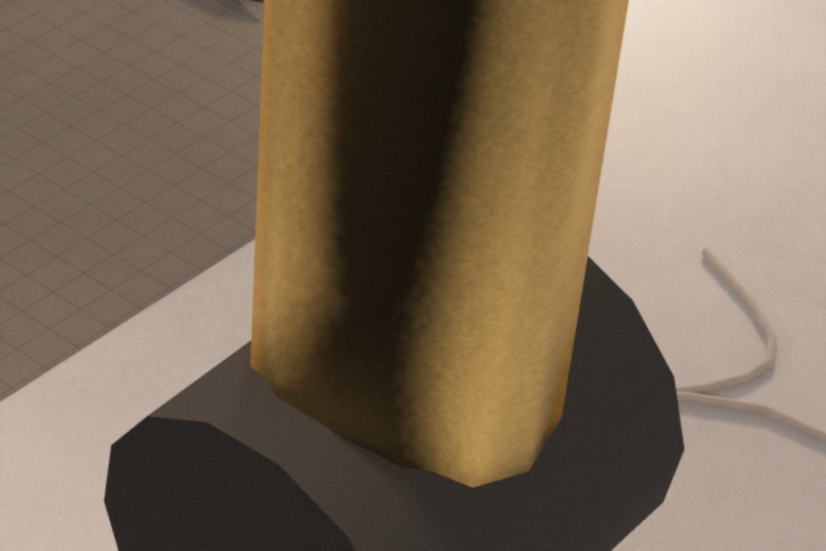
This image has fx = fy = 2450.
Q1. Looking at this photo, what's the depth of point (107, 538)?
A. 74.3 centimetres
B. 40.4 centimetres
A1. A. 74.3 centimetres

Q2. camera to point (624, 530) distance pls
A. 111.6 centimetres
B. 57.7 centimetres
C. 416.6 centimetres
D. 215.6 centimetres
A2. B. 57.7 centimetres

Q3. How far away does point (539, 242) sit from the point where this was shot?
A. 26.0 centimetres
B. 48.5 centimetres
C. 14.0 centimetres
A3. B. 48.5 centimetres

